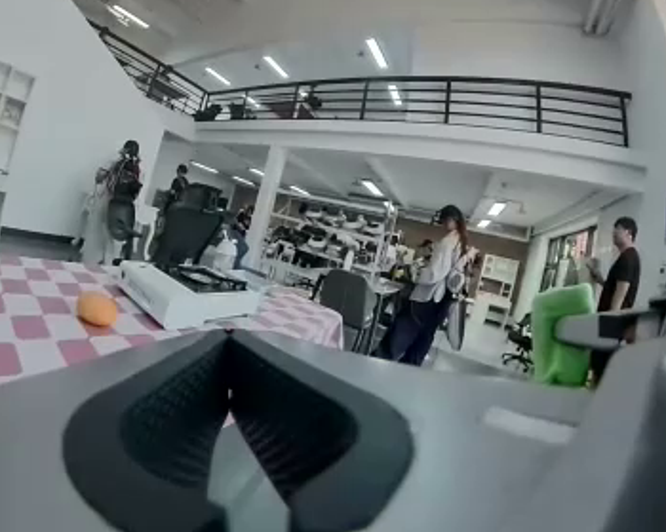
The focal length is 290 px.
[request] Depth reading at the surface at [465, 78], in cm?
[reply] I'd estimate 366 cm.
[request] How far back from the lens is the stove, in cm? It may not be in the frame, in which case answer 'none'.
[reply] About 64 cm from the camera.
